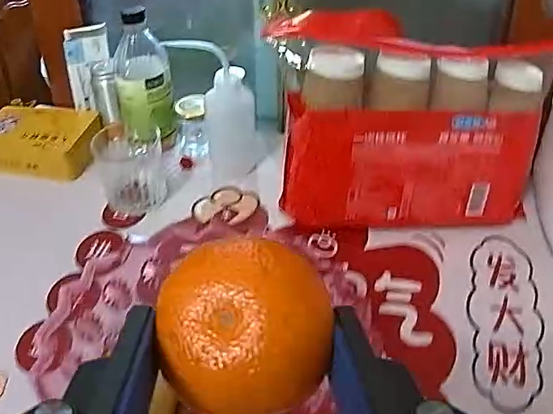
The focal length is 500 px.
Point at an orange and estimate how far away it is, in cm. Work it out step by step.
Position in the image: (242, 313)
Opposite edges: (156, 331), (331, 331)
Apparent size = 331 - 156 = 175 px
True size ≈ 4.1 cm
Distance from the camera = focal length × true size / apparent size = 500 × 4.1 / 175 = 11.7 cm
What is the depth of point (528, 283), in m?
0.470
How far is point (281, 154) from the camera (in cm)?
66.3
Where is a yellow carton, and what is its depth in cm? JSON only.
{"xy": [35, 141], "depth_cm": 63.3}
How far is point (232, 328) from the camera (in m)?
0.108
